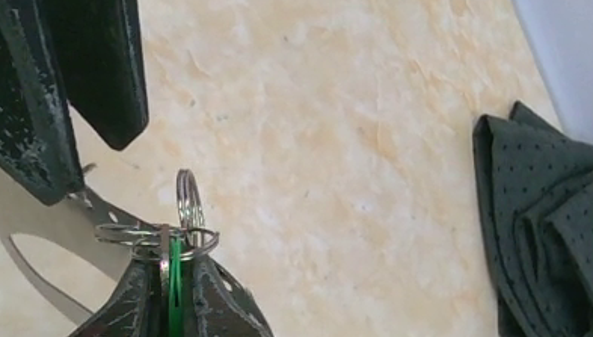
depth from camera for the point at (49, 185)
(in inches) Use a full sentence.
The point at (49, 185) appears at a camera distance of 5.2 in.
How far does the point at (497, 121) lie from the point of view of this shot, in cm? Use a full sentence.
Relative to the camera, the point at (497, 121) sits at a depth of 63.6 cm.
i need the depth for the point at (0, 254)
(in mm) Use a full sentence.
The point at (0, 254) has a depth from the camera of 379 mm.
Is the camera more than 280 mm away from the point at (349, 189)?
yes
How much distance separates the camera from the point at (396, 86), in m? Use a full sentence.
The distance from the camera to the point at (396, 86) is 0.605 m.
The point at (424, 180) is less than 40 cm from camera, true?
no
